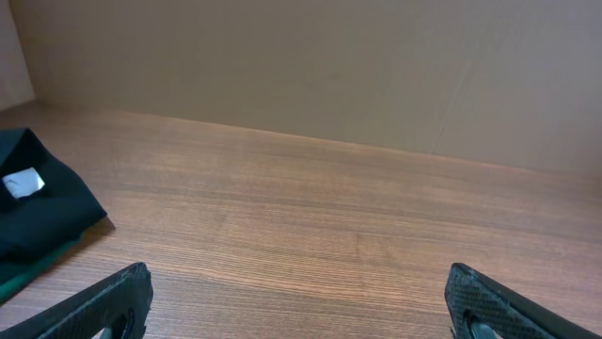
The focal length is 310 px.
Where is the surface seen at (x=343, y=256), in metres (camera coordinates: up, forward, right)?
(-0.097, 0.345, 0.048)

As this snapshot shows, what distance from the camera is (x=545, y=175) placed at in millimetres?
612

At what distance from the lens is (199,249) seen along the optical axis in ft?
1.075

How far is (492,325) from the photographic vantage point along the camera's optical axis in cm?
7.4

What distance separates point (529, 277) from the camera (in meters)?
0.354

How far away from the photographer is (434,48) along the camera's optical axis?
525 millimetres

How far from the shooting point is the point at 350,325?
0.273 m

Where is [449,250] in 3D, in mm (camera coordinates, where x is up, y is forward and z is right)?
(-99, 378, 184)

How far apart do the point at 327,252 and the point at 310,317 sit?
0.282 ft

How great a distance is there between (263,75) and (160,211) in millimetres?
315

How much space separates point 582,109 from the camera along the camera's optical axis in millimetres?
564

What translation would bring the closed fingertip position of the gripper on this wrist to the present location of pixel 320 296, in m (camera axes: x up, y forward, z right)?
(-0.088, 0.201, 0.019)

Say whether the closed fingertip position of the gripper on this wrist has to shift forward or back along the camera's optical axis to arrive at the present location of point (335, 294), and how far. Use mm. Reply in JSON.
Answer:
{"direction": "forward", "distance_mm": 205}

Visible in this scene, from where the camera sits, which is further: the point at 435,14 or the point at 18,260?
the point at 435,14

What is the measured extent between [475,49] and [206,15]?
0.467m

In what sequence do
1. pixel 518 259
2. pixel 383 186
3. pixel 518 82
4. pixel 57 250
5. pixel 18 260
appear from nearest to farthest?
pixel 18 260, pixel 57 250, pixel 518 259, pixel 383 186, pixel 518 82

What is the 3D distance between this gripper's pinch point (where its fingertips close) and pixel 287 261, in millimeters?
243

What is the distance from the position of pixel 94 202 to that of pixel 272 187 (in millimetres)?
219

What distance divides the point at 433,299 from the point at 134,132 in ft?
1.752

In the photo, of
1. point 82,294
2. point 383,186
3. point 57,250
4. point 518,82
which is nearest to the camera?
point 82,294

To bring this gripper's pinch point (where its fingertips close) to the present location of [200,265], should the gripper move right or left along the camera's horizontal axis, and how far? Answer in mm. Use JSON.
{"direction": "left", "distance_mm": 101}

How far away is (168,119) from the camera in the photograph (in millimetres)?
614

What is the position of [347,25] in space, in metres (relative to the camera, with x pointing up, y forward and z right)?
(0.245, 0.516, 0.078)

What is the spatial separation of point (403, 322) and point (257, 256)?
0.158 metres

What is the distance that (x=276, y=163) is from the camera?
51.2cm

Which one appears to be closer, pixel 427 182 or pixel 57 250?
pixel 57 250

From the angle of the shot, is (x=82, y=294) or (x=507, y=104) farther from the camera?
(x=507, y=104)
